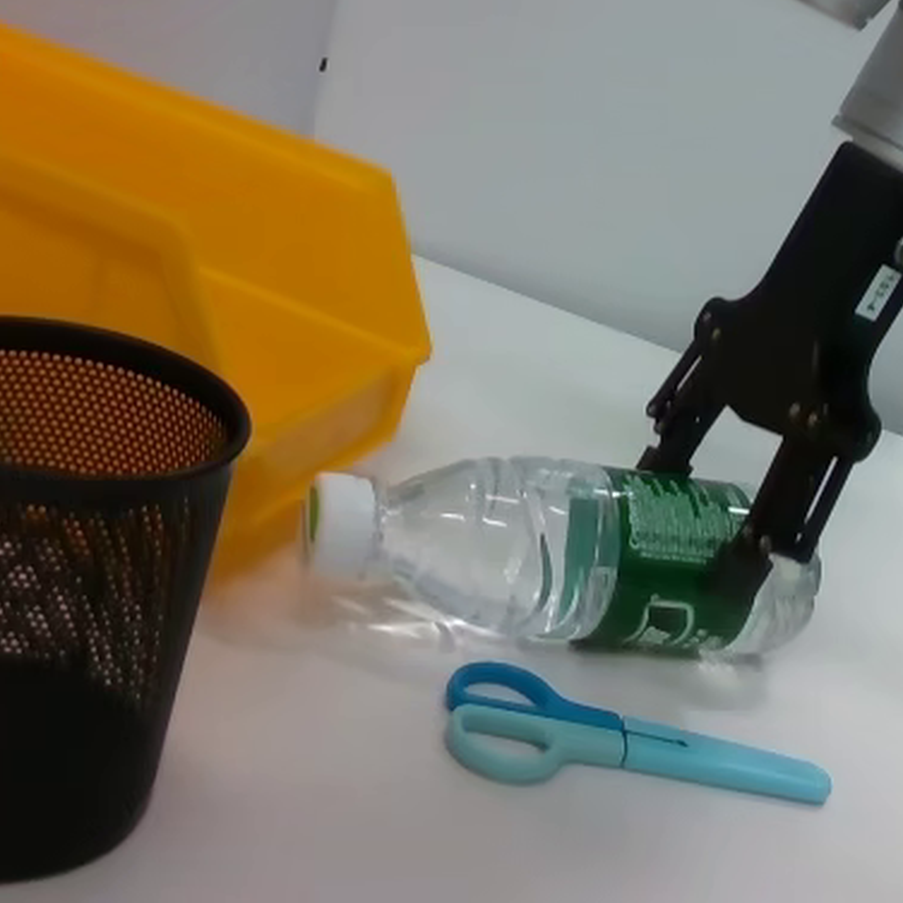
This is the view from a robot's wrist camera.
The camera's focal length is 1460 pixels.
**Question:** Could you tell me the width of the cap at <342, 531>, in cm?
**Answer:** 2.3

